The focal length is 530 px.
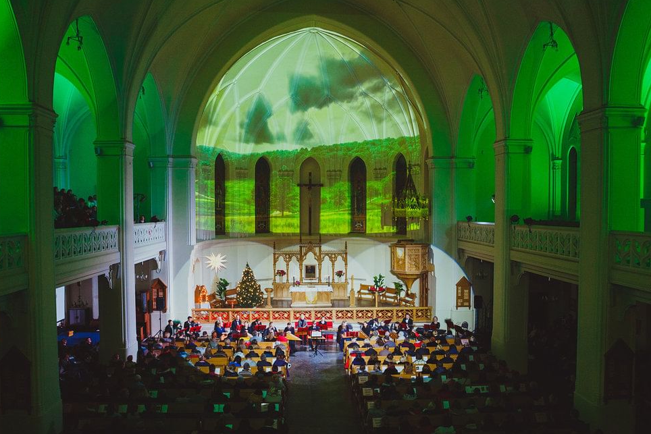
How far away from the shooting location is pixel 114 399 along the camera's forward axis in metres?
12.4

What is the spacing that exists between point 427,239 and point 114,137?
46.0ft

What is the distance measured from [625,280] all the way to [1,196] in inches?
511

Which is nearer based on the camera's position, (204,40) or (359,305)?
(204,40)

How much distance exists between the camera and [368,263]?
96.3 feet

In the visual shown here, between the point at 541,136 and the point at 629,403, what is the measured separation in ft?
49.7

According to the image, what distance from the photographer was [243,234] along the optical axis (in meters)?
29.1

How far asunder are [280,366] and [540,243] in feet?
27.4

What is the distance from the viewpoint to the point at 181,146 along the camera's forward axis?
22452mm

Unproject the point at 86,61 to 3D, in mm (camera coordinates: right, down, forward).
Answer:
(-6873, -4469, 15340)

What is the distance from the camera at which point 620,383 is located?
11.9 metres

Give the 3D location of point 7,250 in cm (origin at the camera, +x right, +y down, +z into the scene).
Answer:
(-614, 65, 1025)

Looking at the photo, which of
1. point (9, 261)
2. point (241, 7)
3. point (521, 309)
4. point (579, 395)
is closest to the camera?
point (9, 261)

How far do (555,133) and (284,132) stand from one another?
13871 millimetres

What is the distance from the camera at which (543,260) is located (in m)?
14.8

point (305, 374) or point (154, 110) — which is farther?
point (154, 110)

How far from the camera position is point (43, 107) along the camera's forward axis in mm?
11046

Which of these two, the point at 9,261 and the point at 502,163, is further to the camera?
the point at 502,163

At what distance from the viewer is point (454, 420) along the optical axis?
11.5m

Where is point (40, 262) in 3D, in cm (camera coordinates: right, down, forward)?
(-597, 95, 1110)

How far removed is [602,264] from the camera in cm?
1175

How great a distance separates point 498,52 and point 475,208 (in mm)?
8788

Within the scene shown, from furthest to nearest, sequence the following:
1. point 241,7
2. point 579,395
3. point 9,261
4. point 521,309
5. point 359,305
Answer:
point 359,305 > point 241,7 > point 521,309 > point 579,395 > point 9,261
